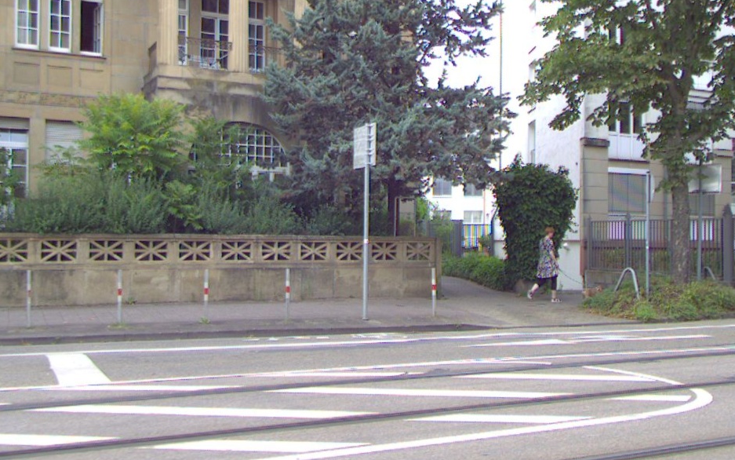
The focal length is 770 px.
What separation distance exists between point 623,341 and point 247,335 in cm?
537

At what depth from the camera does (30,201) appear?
572 inches

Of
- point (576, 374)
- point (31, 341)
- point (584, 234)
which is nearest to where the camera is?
point (576, 374)

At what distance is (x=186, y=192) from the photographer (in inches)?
669

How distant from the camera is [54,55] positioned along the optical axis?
20142mm

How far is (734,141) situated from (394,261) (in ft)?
74.1

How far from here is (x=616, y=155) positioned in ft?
99.9

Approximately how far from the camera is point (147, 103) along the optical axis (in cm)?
1693

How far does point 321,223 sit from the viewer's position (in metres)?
17.9

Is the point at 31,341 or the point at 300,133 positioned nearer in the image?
the point at 31,341

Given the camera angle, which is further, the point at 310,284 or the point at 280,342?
the point at 310,284

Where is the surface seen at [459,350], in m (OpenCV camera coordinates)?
(1.13, 1.45, 9.89)

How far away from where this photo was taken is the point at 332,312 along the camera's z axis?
14.0 m

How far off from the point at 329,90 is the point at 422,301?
4822mm

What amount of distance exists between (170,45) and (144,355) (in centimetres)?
1266

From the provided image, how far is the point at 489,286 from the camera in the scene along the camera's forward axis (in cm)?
2019

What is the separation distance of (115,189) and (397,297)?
21.0 ft

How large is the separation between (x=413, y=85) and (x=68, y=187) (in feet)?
27.2

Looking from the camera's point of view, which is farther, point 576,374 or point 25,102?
point 25,102

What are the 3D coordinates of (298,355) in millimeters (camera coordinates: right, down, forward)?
(-841, 1461, 9292)

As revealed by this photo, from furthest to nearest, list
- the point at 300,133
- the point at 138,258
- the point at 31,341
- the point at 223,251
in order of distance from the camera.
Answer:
the point at 300,133, the point at 223,251, the point at 138,258, the point at 31,341

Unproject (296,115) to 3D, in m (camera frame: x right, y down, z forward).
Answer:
(-1.83, -2.77, 19.44)

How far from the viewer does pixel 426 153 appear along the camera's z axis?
17.5 meters
